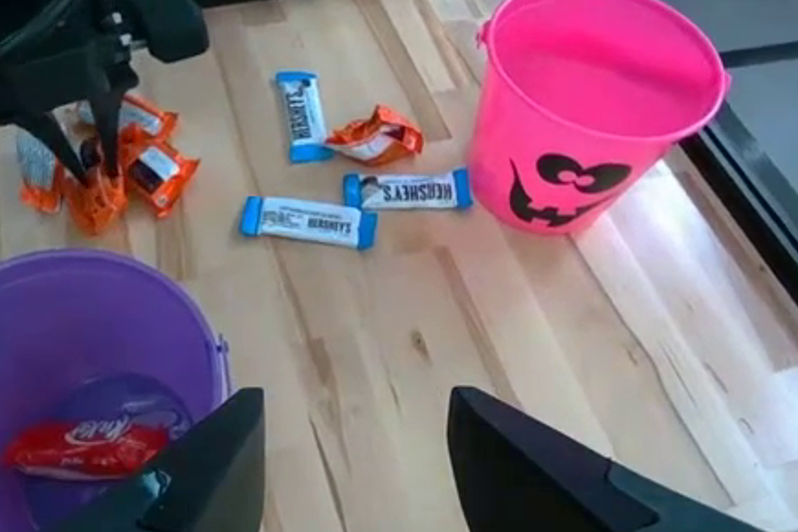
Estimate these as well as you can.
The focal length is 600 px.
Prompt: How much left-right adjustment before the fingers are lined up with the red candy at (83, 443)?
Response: 5.5 in to the left

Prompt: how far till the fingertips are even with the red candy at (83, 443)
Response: Approximately 7.4 in

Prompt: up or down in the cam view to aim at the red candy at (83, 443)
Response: Down

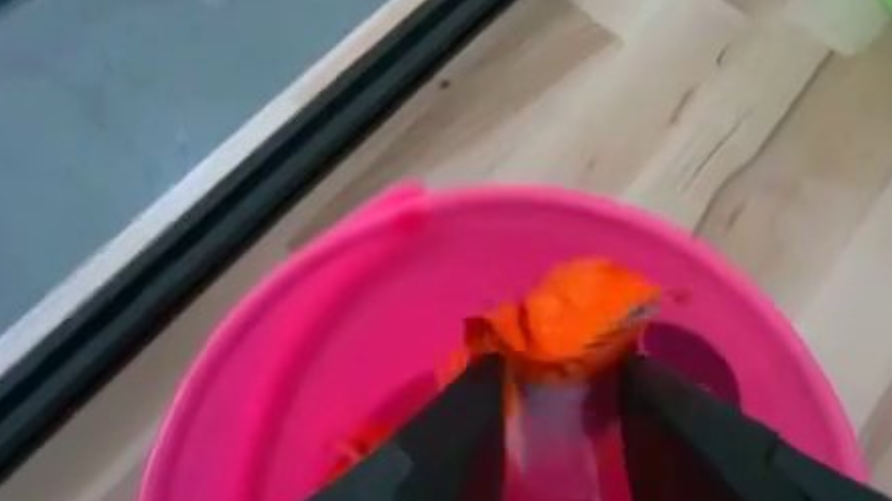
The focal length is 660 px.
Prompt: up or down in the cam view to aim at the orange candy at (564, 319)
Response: Up

